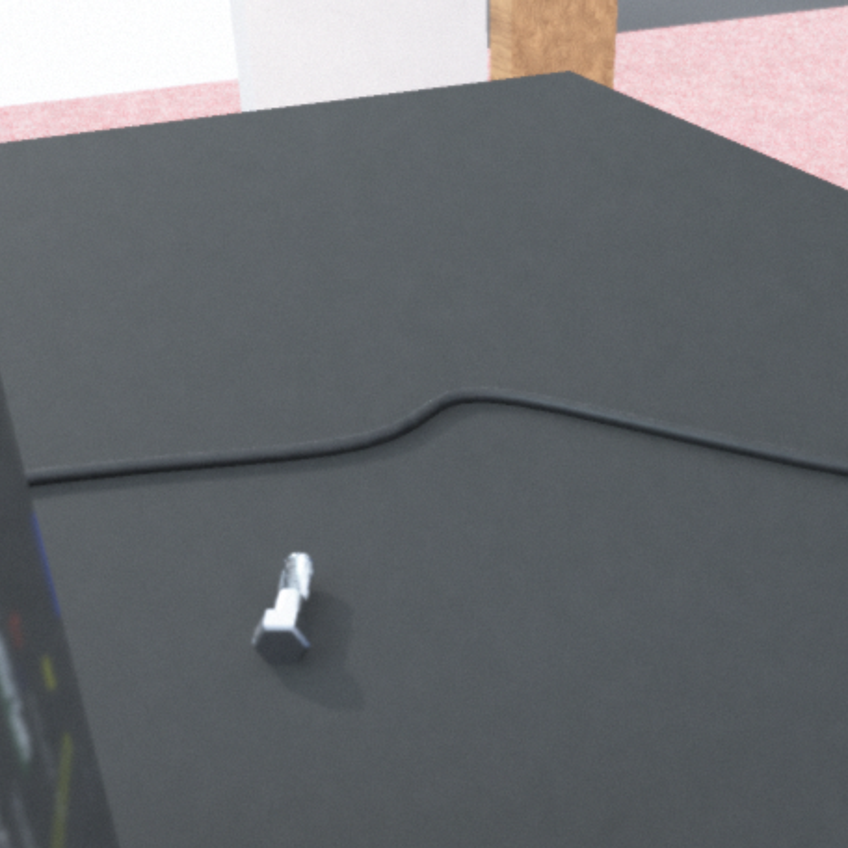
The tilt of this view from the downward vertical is 61 degrees.
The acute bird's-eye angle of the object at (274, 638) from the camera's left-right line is 87 degrees.
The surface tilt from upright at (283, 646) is 0 degrees.
